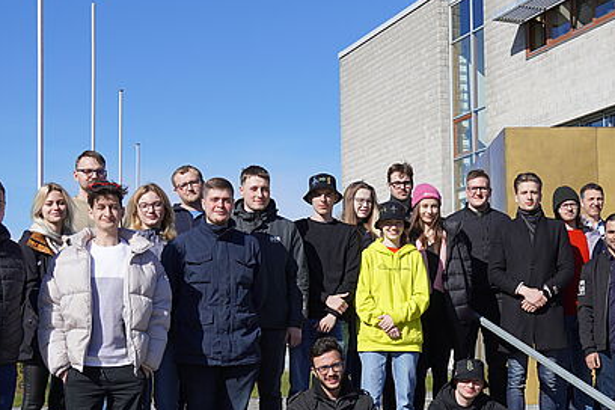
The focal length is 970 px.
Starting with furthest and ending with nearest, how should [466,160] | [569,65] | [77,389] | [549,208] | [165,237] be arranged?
[466,160]
[569,65]
[549,208]
[165,237]
[77,389]

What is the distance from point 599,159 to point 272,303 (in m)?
8.64

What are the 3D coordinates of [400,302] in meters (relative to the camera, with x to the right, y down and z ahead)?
(0.61, 0.64, 6.30)

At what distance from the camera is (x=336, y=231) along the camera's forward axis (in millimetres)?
6735

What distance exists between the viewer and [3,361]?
16.4 feet

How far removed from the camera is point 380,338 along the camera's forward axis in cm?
634

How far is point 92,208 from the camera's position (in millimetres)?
5374

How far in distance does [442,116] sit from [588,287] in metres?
23.7

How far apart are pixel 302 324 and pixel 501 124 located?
69.0 ft

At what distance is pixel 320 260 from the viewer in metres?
6.68

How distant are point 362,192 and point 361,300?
1.00m

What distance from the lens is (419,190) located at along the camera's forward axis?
6.99m

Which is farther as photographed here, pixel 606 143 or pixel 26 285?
pixel 606 143

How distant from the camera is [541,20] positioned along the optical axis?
25.1 meters

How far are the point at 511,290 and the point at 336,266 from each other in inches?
53.8

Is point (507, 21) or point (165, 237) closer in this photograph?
point (165, 237)

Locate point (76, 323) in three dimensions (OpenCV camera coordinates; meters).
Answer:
(-1.22, 0.63, 5.20)

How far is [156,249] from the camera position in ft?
19.2

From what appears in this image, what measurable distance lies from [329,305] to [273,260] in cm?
61

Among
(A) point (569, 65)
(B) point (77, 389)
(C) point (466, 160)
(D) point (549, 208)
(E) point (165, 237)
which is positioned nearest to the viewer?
(B) point (77, 389)

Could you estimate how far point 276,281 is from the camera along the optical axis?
6144 millimetres

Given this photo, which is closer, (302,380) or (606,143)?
(302,380)

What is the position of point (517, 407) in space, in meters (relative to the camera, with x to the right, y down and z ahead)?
(1.53, 1.47, 6.86)
